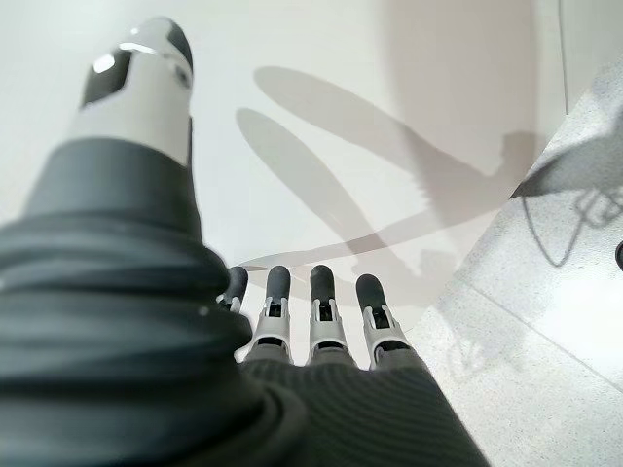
camera-to-point at column 240, row 229 distance	6.7 inches
camera-to-point at column 365, row 243 distance	10.9 inches
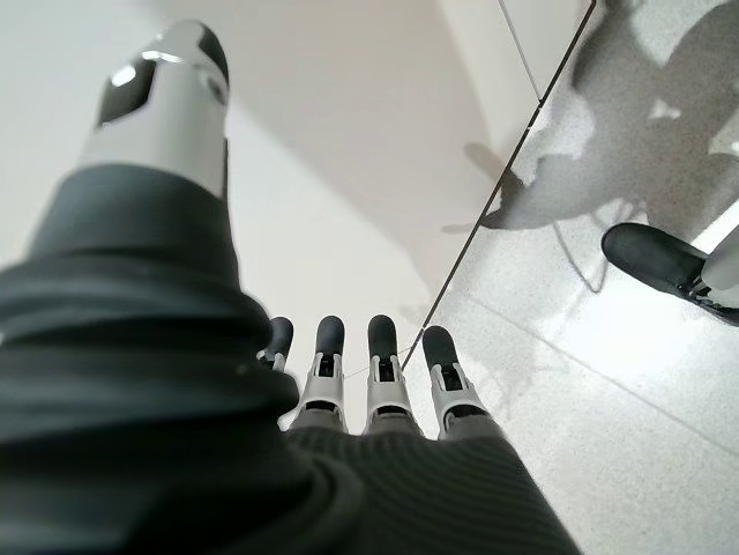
camera-to-point at column 319, row 268 distance	12.2 inches
camera-to-point at column 718, row 325 distance	19.4 inches
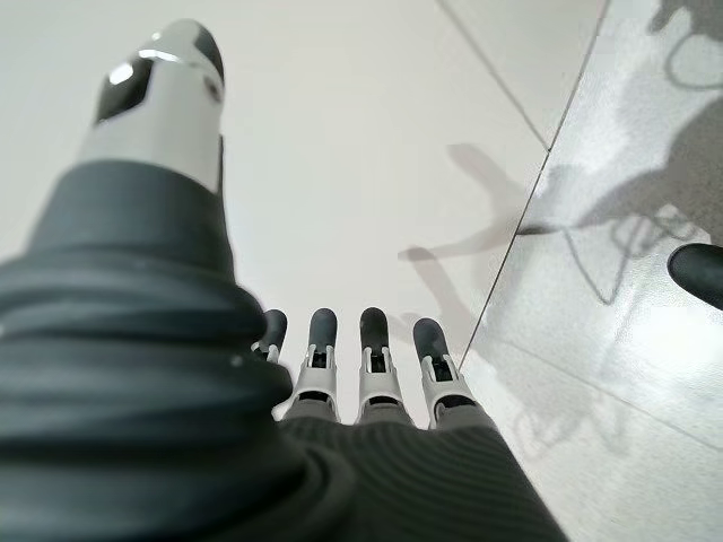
camera-to-point at column 425, row 304 distance	15.6 inches
camera-to-point at column 246, row 243 distance	7.7 inches
